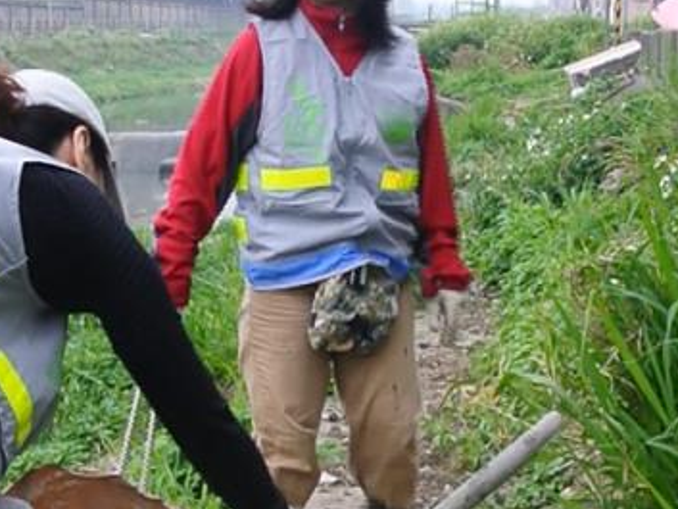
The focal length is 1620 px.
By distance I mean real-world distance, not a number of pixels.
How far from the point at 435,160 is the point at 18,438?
187cm

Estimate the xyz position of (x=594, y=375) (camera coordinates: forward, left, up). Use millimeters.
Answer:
(3393, -537, -255)

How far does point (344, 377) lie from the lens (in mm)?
3931

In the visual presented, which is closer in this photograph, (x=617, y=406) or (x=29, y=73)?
(x=29, y=73)

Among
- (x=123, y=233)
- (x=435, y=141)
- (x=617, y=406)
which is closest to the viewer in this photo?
(x=123, y=233)

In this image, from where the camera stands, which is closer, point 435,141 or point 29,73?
point 29,73

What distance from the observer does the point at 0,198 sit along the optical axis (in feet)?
7.33

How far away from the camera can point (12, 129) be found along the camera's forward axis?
99.8 inches

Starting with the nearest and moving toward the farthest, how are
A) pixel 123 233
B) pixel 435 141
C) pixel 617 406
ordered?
pixel 123 233, pixel 617 406, pixel 435 141

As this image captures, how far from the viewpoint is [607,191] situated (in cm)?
632

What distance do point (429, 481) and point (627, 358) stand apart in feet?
6.41

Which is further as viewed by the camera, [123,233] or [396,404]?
[396,404]

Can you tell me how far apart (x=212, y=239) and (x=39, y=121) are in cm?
769

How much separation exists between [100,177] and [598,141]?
567 centimetres

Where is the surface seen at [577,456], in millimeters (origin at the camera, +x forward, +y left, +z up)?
(3535, -523, -443)

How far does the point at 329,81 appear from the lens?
377 centimetres

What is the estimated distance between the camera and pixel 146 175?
26.3 m

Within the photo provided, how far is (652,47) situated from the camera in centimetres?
1099

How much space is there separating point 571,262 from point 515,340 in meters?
0.92

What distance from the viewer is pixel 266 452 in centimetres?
389

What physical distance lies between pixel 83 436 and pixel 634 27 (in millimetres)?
13614

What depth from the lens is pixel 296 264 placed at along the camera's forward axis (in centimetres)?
379

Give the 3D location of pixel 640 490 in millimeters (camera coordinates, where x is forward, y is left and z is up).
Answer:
(3237, -607, -476)
